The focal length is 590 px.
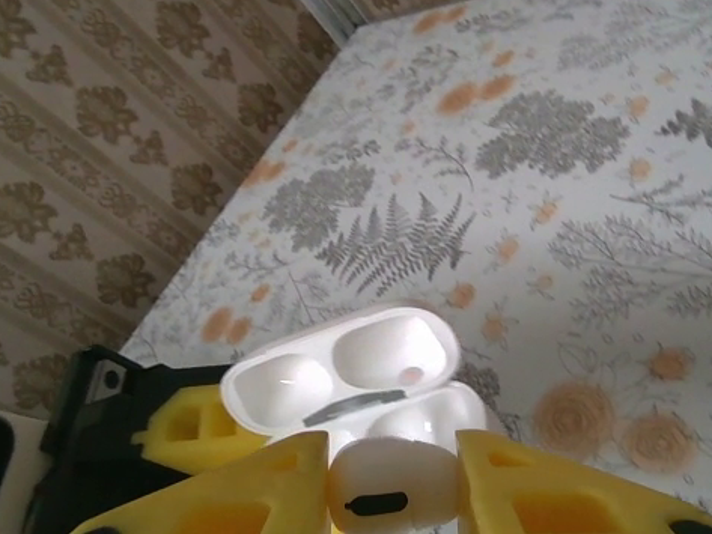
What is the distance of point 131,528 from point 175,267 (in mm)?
721

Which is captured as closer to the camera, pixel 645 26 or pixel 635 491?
pixel 635 491

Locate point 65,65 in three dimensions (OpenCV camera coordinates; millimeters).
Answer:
(-319, -222, 646)

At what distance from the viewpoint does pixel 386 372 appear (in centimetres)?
13.5

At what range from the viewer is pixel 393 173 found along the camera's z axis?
52.2 cm

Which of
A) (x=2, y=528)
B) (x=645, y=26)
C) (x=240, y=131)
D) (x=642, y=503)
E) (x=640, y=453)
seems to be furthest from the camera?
(x=240, y=131)

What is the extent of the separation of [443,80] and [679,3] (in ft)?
0.705

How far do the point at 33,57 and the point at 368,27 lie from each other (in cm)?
39.3

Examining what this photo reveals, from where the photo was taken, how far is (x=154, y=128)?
0.713 m

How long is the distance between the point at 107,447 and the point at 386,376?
84 millimetres

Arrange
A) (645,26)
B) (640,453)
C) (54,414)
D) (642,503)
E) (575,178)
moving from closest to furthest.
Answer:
1. (642,503)
2. (54,414)
3. (640,453)
4. (575,178)
5. (645,26)

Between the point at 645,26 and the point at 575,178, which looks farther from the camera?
the point at 645,26

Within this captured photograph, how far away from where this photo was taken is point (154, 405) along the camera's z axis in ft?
0.555

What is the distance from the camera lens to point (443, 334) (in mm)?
126

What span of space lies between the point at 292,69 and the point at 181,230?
27.1 centimetres

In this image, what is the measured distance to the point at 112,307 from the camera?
718 millimetres

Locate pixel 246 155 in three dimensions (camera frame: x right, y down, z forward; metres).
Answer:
(-0.147, -0.150, 0.790)

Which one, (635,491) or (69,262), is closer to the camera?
(635,491)

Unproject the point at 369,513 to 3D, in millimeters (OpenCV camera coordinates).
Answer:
(2, 34, 83)

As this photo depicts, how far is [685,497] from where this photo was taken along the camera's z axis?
243 mm

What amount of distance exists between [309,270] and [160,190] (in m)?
0.308

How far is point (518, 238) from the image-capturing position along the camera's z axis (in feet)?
1.261

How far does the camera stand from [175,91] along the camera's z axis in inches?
28.42
